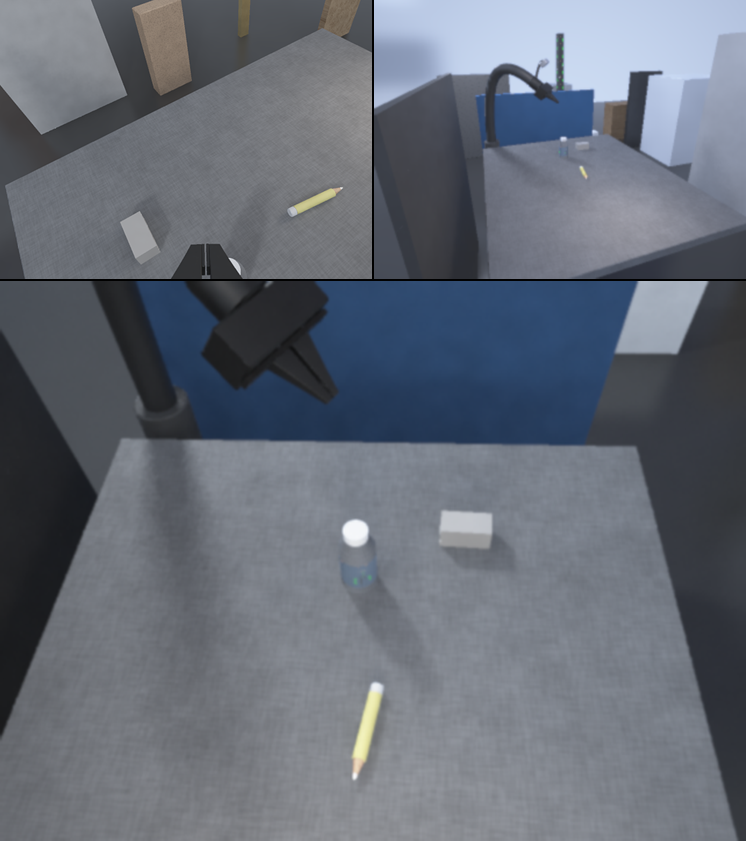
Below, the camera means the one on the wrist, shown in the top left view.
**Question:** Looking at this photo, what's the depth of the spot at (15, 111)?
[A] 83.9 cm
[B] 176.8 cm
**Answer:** B

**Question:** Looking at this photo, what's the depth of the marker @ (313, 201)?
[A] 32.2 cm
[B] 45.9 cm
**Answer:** B

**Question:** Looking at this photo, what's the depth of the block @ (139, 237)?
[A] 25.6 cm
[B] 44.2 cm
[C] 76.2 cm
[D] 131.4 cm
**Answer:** B

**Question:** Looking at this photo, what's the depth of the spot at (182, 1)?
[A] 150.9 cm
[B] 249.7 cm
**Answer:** B

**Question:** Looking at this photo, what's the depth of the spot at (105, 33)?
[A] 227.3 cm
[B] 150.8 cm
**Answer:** A

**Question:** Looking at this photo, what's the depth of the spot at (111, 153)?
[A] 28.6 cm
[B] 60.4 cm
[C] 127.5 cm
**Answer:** B

